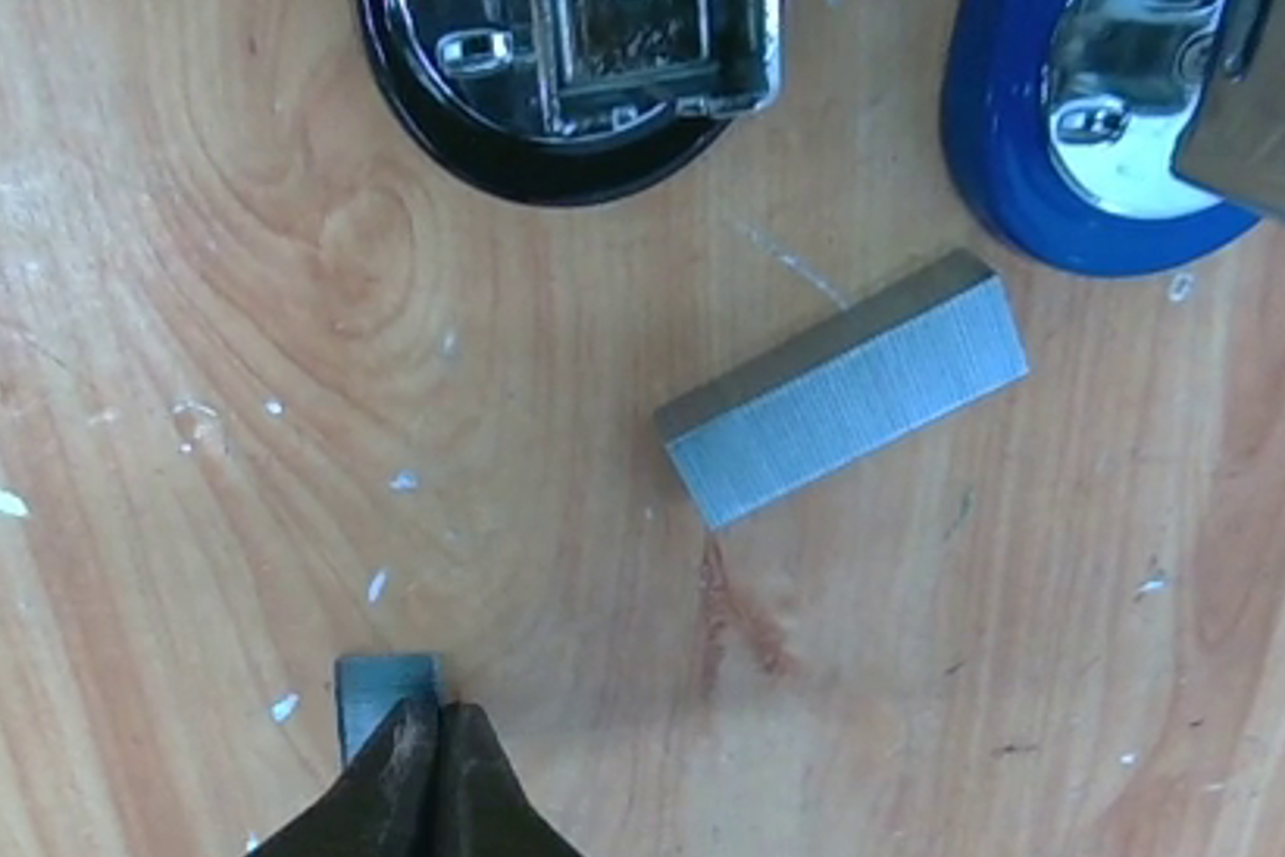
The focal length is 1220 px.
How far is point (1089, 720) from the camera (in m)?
0.16
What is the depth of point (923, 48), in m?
0.11
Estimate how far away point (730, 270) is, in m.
0.12
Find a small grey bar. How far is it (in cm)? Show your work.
Pixel: (927, 345)
Edge pixels: (679, 469), (1009, 304)
Size in pixels = √((1009 - 679)² + (469 - 304)²) = 369 px
Actual size ≈ 3.6 cm
Distance = focal length × actual size / size in pixels = 1220 × 3.6 / 369 = 11.9 cm
